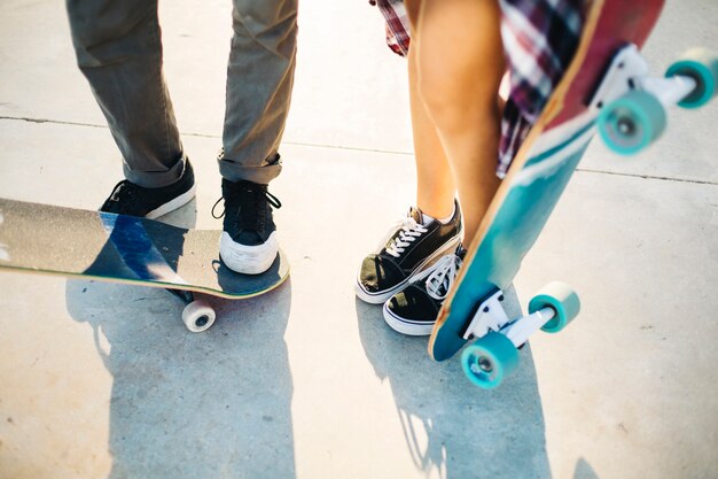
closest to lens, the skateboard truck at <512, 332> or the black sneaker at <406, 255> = skateboard truck
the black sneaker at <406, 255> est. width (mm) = 93
